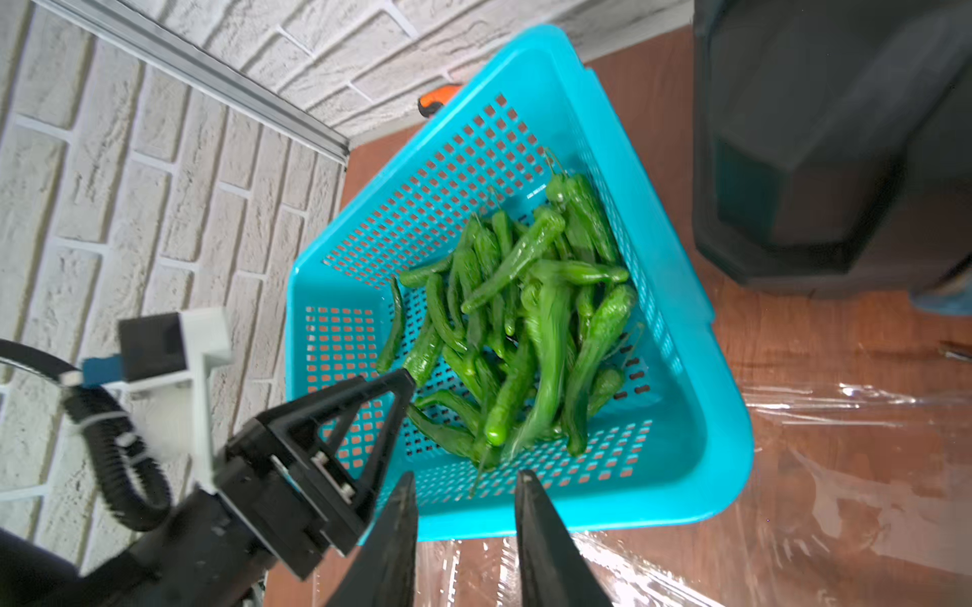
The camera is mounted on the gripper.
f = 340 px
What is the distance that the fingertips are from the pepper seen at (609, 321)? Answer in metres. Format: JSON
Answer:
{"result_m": 0.155}
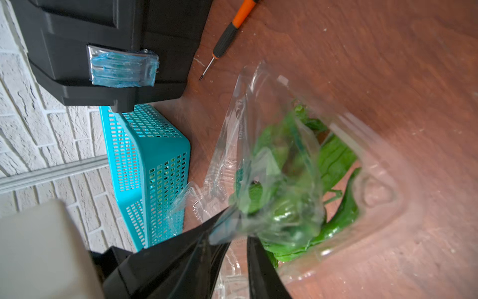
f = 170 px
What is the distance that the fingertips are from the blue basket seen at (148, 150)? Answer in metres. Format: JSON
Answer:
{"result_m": 0.210}
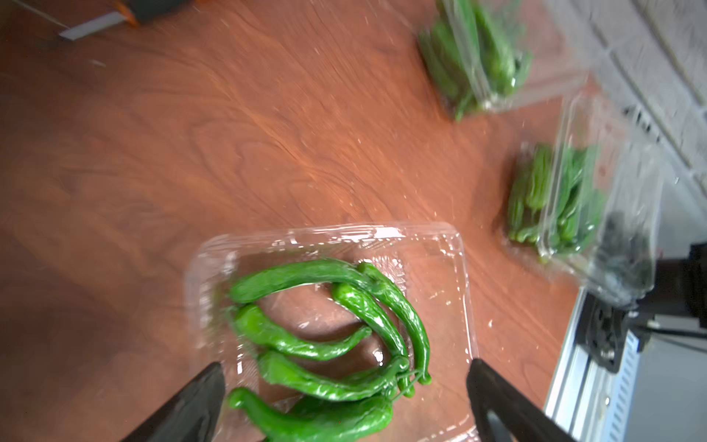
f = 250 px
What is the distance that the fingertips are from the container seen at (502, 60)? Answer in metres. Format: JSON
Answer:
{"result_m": 0.271}
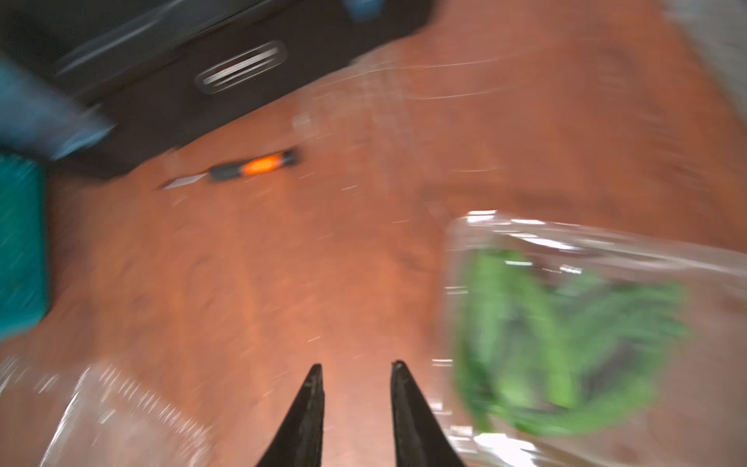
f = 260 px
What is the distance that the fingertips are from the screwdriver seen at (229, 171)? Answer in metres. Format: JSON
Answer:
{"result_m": 0.227}
